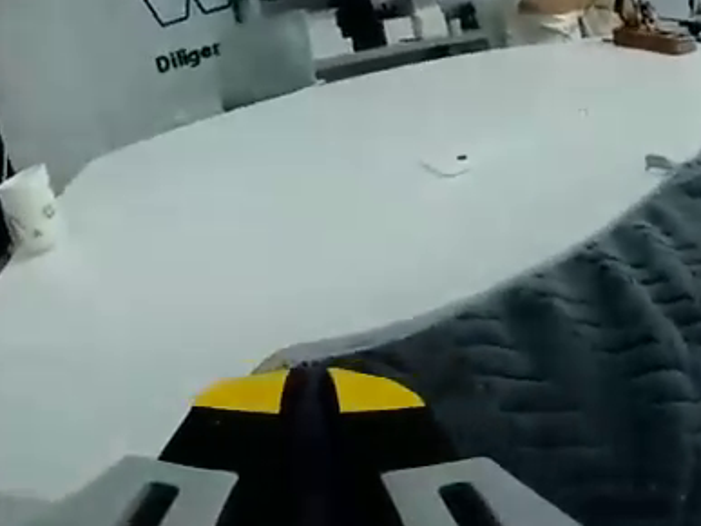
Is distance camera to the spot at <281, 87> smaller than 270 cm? Yep.
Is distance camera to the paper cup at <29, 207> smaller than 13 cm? Nope.
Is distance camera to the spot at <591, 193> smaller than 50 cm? Yep.
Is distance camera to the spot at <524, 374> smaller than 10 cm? Nope.
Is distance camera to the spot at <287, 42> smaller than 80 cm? Nope.
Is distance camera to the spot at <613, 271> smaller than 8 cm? Nope.
